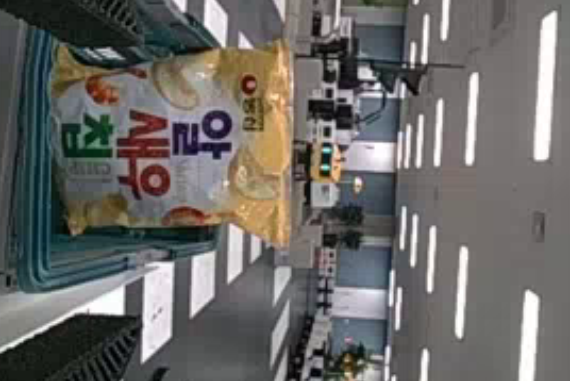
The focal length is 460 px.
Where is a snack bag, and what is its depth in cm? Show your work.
Position in the image: (173, 128)
Endpoints: (170, 58), (170, 224)
Size in the image = 224 - 58 = 166 px
True size ≈ 15.0 cm
Depth = focal length * true size / size in the image = 460 * 15.0 / 166 = 41.6 cm
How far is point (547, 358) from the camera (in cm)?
365.4
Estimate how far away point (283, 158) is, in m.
0.421
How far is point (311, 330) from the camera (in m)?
11.867
